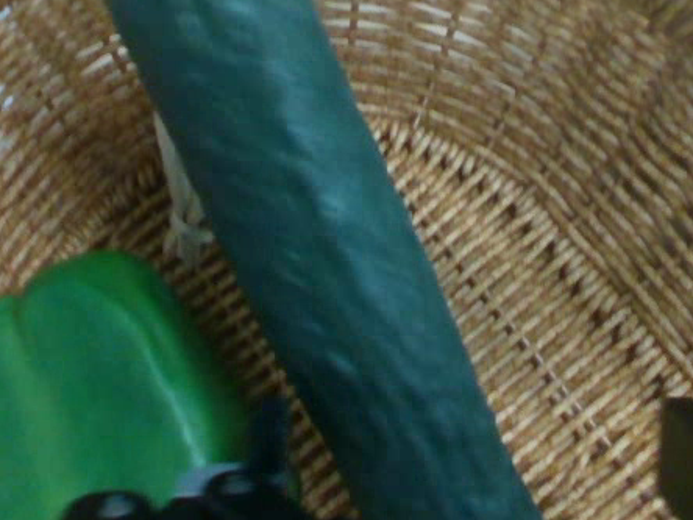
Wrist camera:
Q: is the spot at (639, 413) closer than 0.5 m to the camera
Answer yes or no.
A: Yes.
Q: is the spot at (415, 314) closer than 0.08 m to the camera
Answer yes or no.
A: No.
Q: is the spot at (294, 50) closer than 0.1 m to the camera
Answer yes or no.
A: No.
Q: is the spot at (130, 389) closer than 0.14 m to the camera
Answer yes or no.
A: No.
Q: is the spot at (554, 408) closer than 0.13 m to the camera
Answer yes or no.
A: No.
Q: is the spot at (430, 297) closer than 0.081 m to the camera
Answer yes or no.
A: No.
